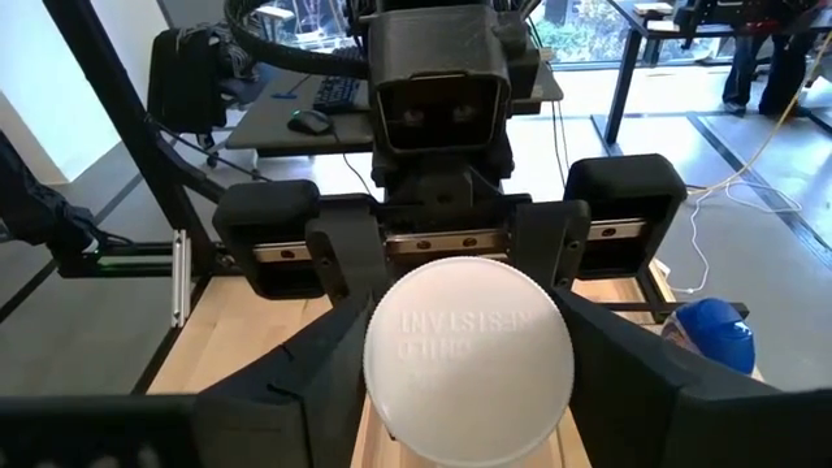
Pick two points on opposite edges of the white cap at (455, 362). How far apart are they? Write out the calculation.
Physical size ≈ 4.3 cm
Opposite edges: (364, 362), (572, 362)
Size in the image = 572 - 364 = 208 px
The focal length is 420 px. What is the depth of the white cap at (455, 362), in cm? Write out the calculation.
Depth = focal length * physical size / size in the image = 420 * 4.3 / 208 = 8.7 cm
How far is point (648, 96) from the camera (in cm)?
303.3
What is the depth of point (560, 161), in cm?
247.7
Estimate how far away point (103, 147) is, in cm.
273.8
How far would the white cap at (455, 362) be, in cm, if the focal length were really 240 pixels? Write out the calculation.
Depth = focal length * physical size / size in the image = 240 * 4.3 / 208 = 5.0 cm
